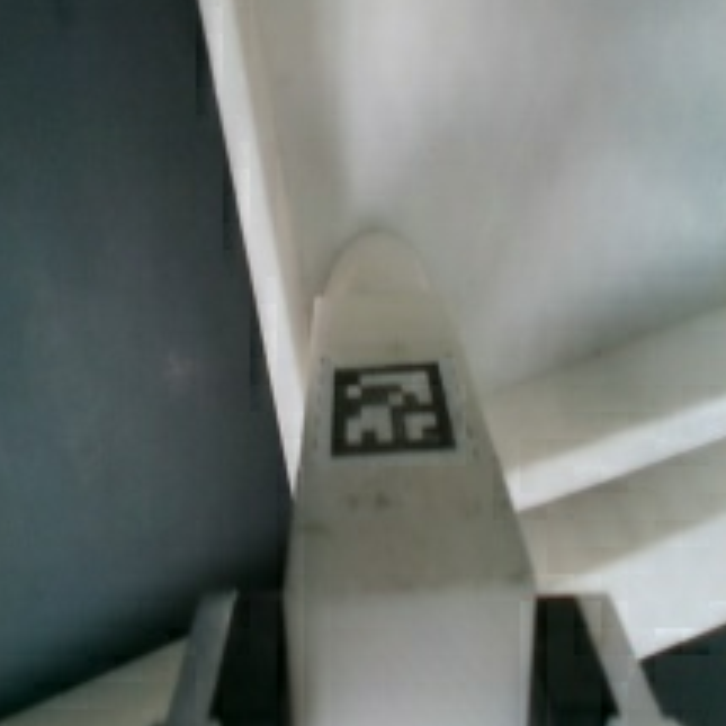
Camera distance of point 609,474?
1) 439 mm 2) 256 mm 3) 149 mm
3
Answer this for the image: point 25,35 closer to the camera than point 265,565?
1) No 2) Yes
2
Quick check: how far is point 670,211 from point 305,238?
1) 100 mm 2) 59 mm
1
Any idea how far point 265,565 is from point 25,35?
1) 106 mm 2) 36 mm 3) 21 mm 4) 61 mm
1
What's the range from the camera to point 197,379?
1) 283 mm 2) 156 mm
2
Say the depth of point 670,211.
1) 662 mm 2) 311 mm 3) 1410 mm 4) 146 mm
4
